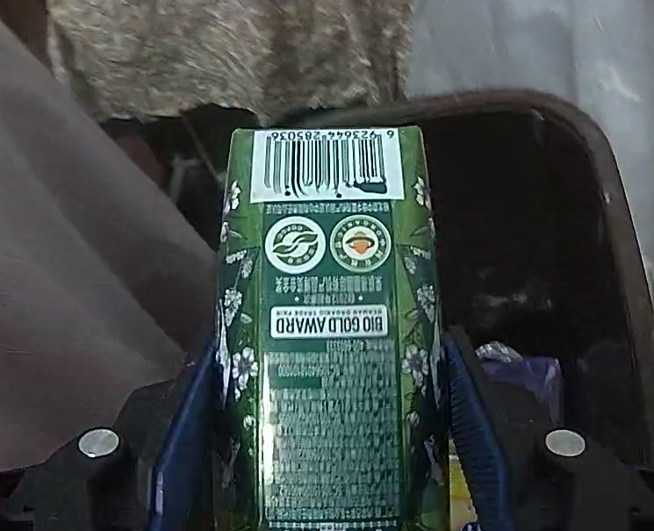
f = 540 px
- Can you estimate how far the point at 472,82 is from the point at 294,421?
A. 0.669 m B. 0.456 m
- B. 0.456 m
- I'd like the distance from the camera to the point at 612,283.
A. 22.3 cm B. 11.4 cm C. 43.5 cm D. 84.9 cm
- A. 22.3 cm
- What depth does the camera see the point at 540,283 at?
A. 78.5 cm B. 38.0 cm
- B. 38.0 cm
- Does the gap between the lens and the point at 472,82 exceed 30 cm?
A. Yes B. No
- A. Yes
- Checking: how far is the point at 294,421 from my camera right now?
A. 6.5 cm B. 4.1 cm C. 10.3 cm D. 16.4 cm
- C. 10.3 cm
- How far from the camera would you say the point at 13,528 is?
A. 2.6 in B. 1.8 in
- A. 2.6 in
